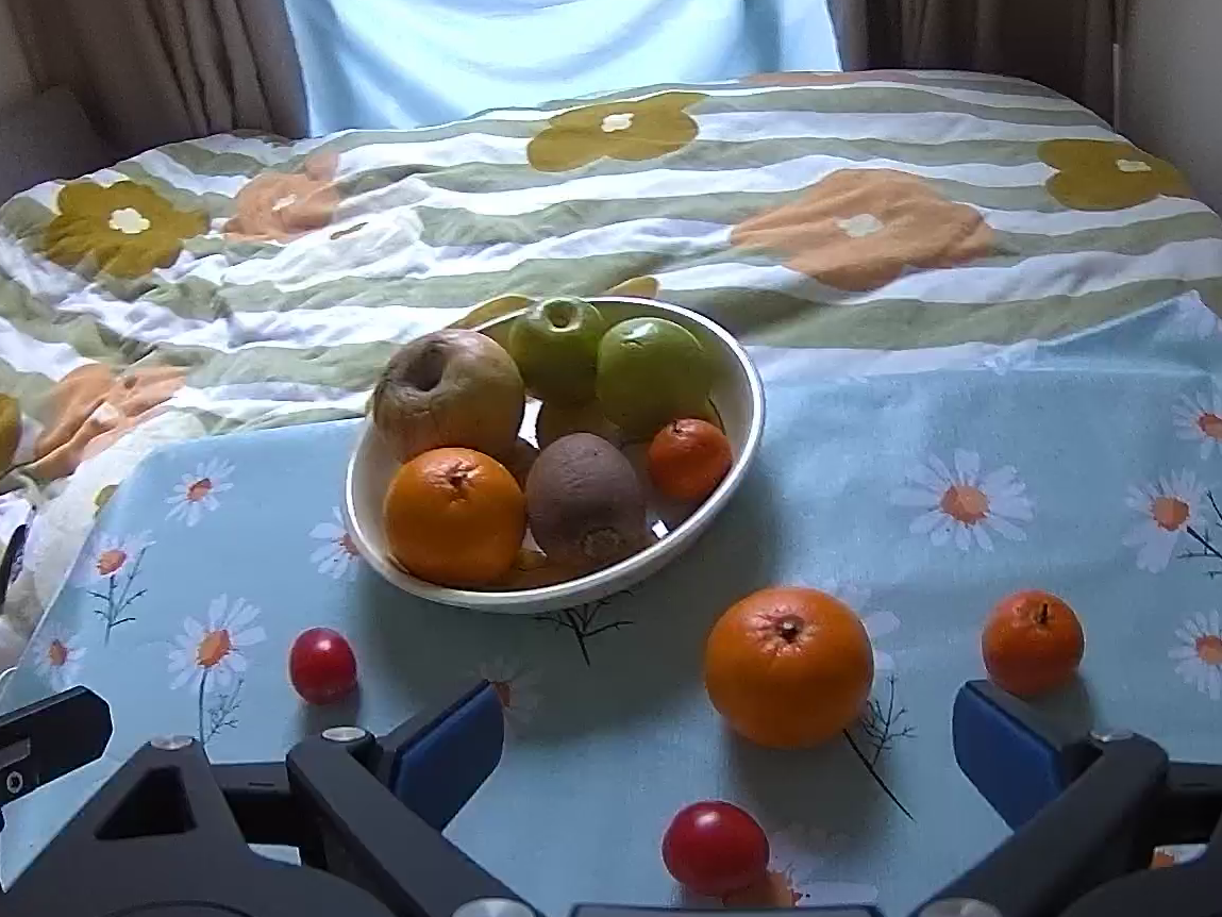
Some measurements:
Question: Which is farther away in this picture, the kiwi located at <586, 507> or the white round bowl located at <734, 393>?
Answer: Farther: the white round bowl

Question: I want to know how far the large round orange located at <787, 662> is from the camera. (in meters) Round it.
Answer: It's 0.25 m away.

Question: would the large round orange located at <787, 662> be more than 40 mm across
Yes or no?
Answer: Yes

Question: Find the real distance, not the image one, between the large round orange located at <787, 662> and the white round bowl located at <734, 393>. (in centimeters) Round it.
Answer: ~16 cm

